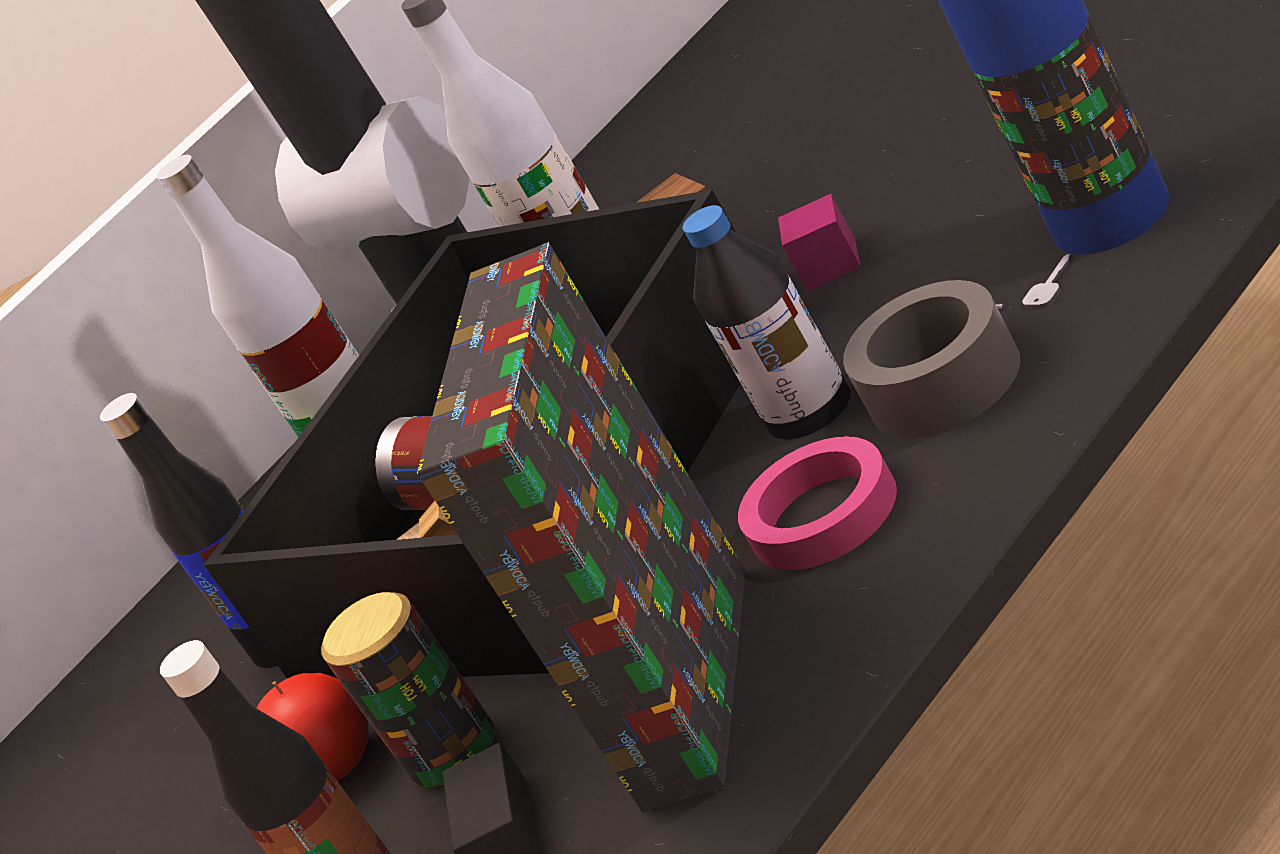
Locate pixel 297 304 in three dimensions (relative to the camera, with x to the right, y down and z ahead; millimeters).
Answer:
(-262, -94, 2051)

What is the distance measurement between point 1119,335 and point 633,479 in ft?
1.213

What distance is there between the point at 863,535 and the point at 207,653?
0.443m

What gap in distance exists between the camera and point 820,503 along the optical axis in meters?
1.813

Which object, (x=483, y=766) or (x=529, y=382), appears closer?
(x=529, y=382)

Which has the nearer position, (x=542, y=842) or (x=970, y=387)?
(x=542, y=842)

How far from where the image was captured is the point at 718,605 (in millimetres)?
1719

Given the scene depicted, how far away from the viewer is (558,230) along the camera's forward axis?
2065 mm

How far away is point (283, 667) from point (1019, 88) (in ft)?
2.185

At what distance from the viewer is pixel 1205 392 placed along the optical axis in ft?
9.281

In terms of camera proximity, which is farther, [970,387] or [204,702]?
[970,387]

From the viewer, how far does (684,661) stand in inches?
64.15

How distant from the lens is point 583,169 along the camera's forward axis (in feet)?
7.911

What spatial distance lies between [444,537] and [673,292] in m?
0.281

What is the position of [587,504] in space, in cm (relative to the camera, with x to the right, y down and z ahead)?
(-3.1, 4.5, 156.9)

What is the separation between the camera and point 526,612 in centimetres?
155.5

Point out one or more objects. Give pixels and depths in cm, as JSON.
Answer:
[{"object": "can", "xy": [406, 686], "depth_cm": 171.5}]

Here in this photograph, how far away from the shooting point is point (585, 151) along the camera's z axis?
2.440 metres
